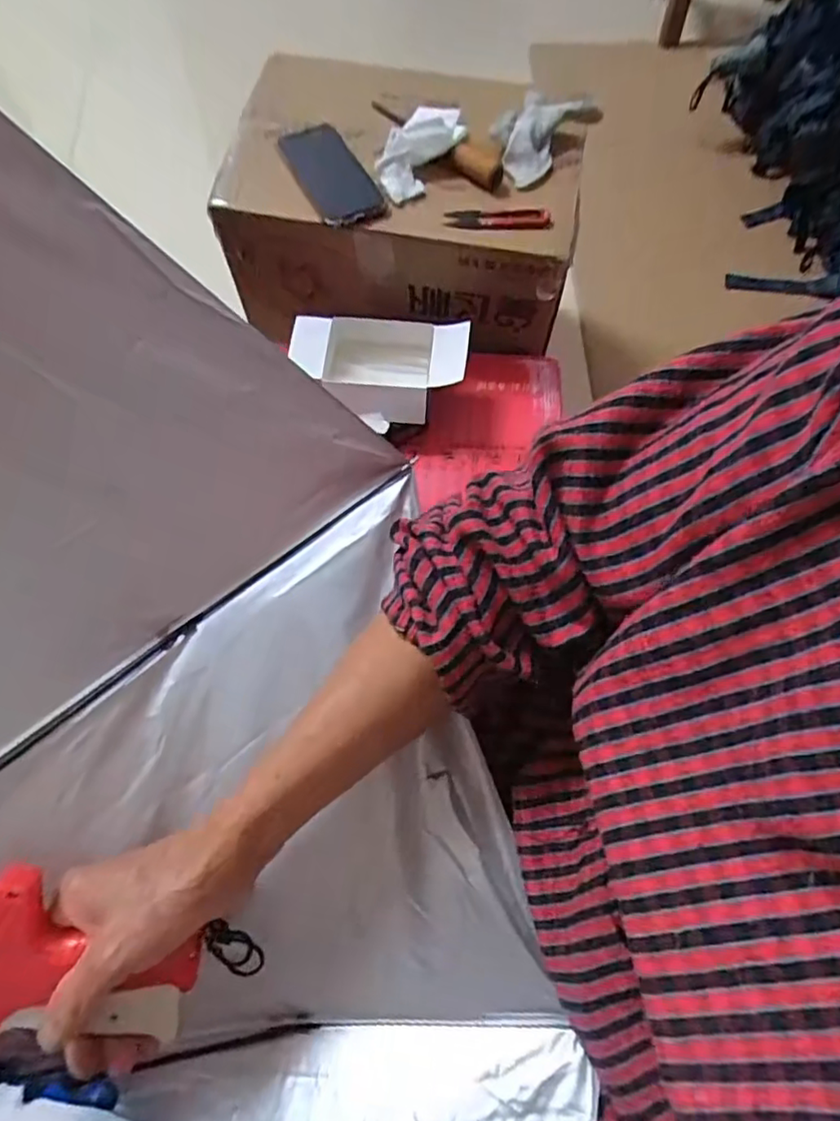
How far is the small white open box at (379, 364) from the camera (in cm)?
75.7
